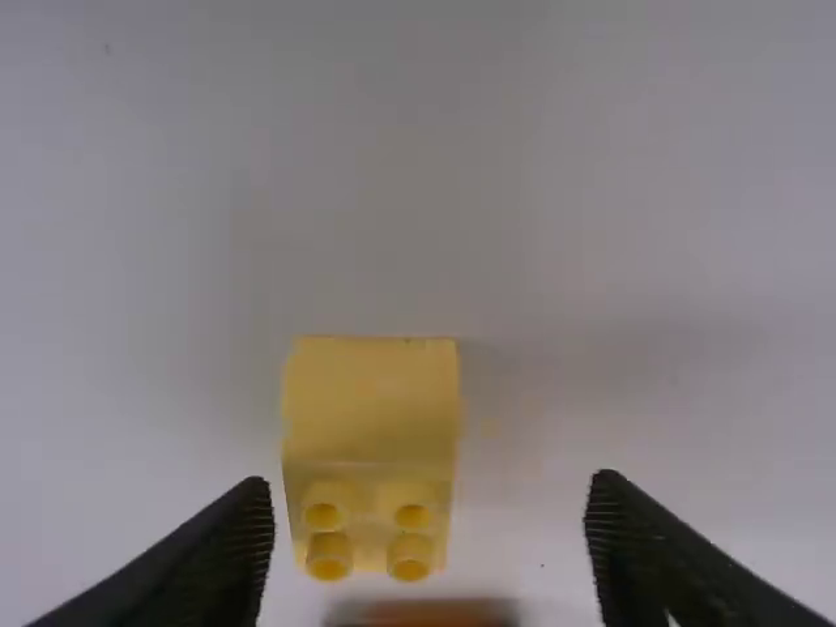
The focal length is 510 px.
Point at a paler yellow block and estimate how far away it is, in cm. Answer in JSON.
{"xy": [370, 404], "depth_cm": 9.1}
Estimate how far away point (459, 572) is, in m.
0.144
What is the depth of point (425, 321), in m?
0.101
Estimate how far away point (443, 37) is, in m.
0.076
